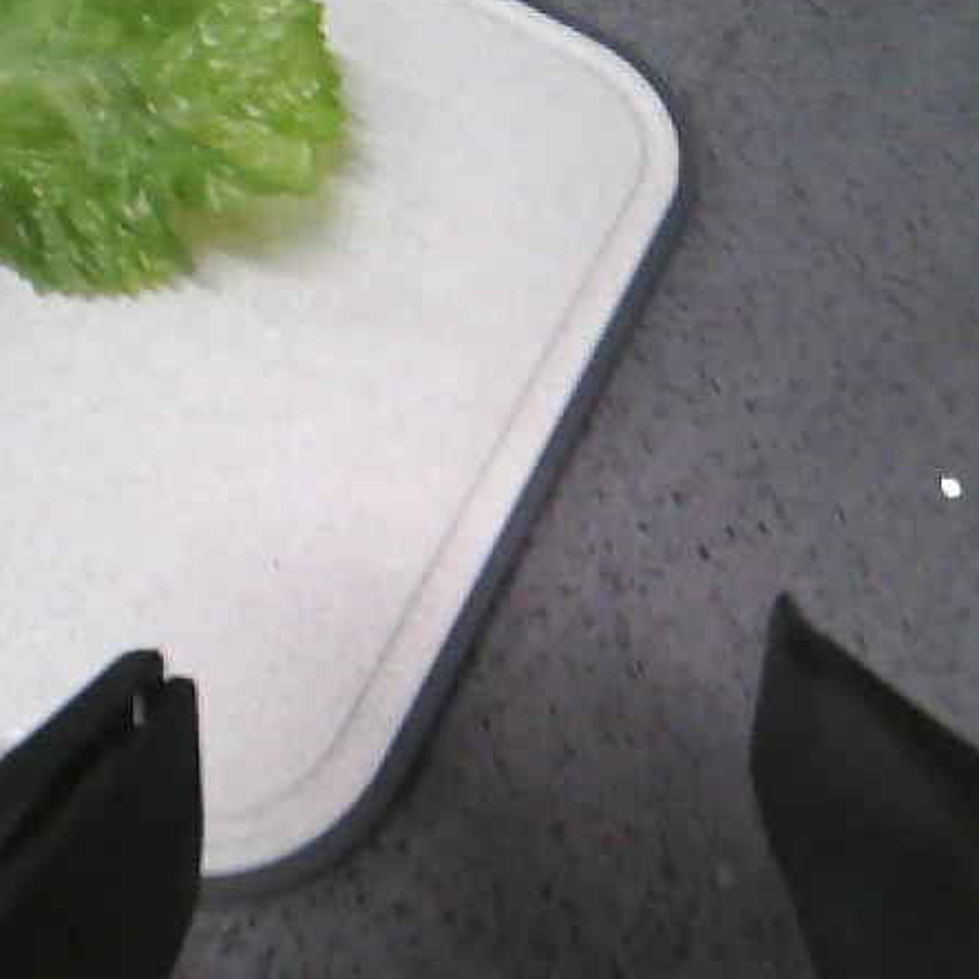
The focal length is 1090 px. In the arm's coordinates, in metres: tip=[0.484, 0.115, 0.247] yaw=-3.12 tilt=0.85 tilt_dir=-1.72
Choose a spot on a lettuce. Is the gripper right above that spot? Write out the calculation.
Lettuce: at (51, 96)
Going straight down, the gripper lands at: (365, 851)
Offset right in the image ≈ -0.078 m
Offset up in the image ≈ 0.155 m
Image right, in the arm's axes = (cos(yaw), sin(yaw)) = (cos(-3.12), sin(-3.12)) = (-1.000, -0.022)
Image up, in the arm's axes = (-sin(yaw), cos(yaw)) = (0.022, -1.000)
Move = offset right × image right + offset up × image up = -0.078 × (-1.000, -0.022) + 0.155 × (0.022, -1.000) = (0.081, -0.153) m
Target = tip + move = (0.484, 0.115) + (0.081, -0.153) = (0.565, -0.038) m
Distance to move = √(0.081² + (-0.153)²) = 0.173 m
Lined up (within 0.02 m)? 0.173 ≥ 0.02, so no
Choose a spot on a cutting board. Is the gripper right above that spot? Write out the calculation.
Cutting board: at (259, 471)
Going straight down, the gripper lands at: (365, 851)
Offset right in the image ≈ -0.027 m
Offset up in the image ≈ 0.078 m
Image right, in the arm's axes = (cos(yaw), sin(yaw)) = (cos(-3.12), sin(-3.12)) = (-1.000, -0.022)
Image up, in the arm's axes = (-sin(yaw), cos(yaw)) = (0.022, -1.000)
Move = offset right × image right + offset up × image up = -0.027 × (-1.000, -0.022) + 0.078 × (0.022, -1.000) = (0.029, -0.077) m
Target = tip + move = (0.484, 0.115) + (0.029, -0.077) = (0.513, 0.038) m
Distance to move = √(0.029² + (-0.077)²) = 0.082 m
Lined up (within 0.02 m)? 0.082 ≥ 0.02, so no
